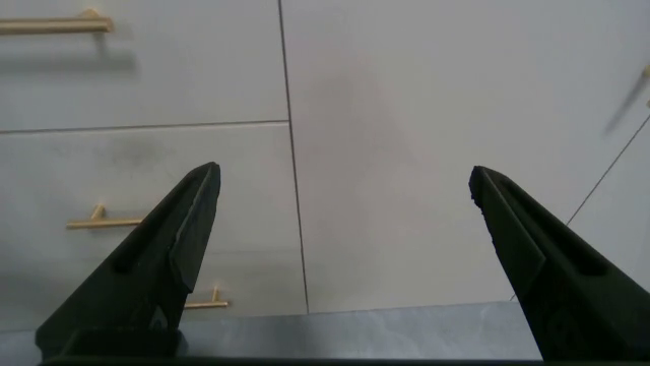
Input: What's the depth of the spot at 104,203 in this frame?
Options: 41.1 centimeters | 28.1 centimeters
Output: 41.1 centimeters
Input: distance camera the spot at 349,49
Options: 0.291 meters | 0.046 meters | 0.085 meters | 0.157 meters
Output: 0.291 meters
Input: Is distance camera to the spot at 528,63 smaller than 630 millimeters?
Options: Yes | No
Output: Yes
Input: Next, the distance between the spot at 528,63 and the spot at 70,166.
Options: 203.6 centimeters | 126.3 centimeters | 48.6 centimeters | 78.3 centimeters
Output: 48.6 centimeters
